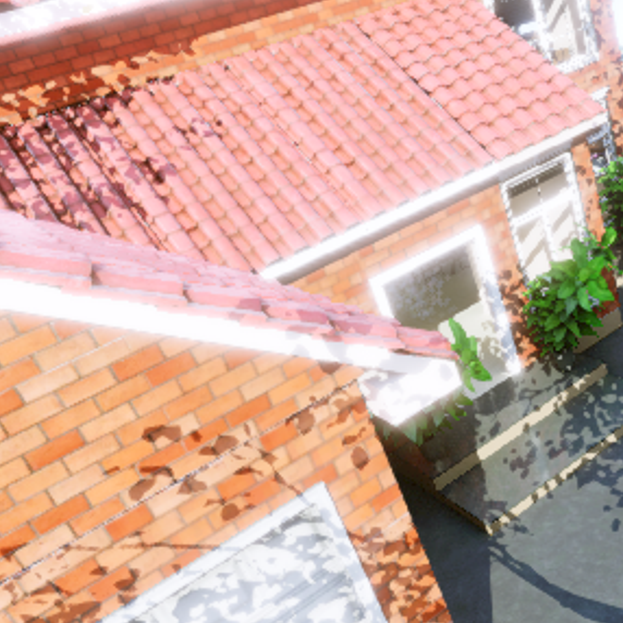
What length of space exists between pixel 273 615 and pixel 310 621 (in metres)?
0.27

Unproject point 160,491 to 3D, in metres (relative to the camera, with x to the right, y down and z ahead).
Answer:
(-0.74, 0.94, 3.76)

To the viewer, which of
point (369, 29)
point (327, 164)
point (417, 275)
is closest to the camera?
point (327, 164)

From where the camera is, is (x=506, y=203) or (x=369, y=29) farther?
(x=369, y=29)

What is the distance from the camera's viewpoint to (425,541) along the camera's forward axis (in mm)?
7611

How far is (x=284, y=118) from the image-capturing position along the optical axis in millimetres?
8910

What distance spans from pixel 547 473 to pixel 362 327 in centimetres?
478

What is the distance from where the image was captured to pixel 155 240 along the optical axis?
25.8 feet

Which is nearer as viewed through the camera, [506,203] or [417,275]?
[506,203]

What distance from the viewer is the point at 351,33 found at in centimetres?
991

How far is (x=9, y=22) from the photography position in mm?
8087

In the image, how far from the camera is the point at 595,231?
32.1 ft

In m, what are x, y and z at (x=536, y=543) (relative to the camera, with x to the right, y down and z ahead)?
(2.37, 2.43, 6.85)

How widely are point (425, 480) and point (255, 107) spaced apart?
5005 millimetres

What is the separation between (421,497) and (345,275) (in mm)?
2874

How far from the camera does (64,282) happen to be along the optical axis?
3.13 m

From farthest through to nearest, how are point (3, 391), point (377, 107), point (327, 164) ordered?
point (377, 107)
point (327, 164)
point (3, 391)

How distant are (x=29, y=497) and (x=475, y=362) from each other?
520 centimetres

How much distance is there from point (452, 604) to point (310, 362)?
3.96 metres

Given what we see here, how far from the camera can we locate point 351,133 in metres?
8.86

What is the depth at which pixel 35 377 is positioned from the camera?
11.3 ft

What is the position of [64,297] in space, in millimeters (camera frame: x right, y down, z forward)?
(-978, -45, 3148)

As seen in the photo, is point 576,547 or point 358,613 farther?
point 576,547
